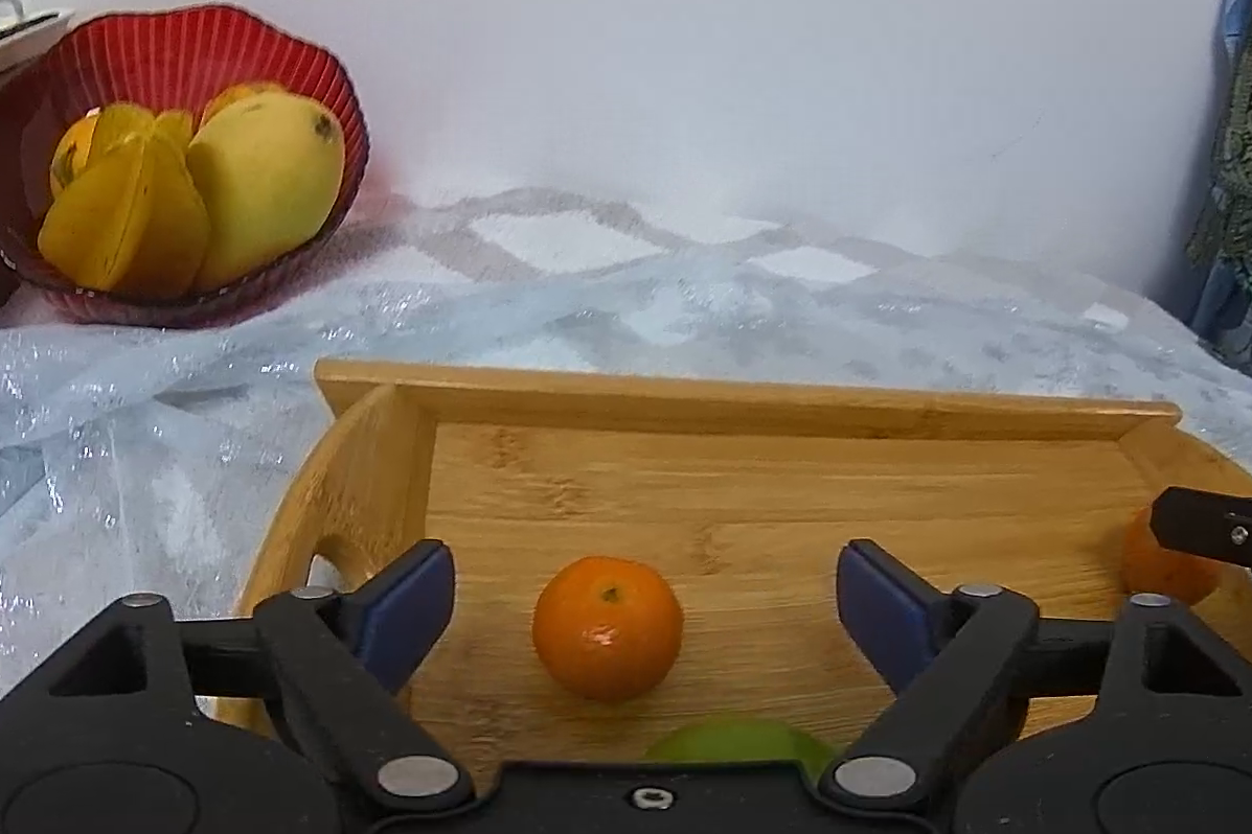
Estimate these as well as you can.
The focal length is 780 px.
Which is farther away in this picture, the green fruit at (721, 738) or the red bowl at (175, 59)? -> red bowl
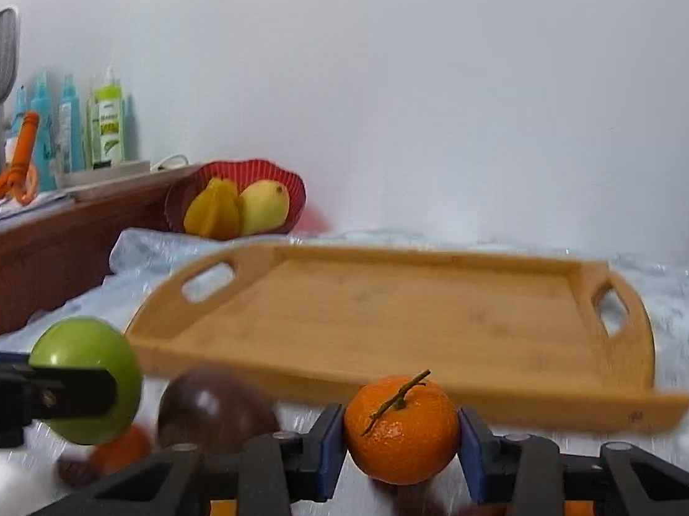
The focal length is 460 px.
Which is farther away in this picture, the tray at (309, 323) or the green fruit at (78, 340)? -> tray
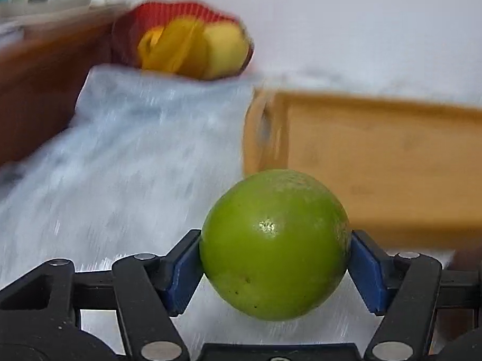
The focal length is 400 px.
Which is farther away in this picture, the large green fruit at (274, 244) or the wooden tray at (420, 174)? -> wooden tray
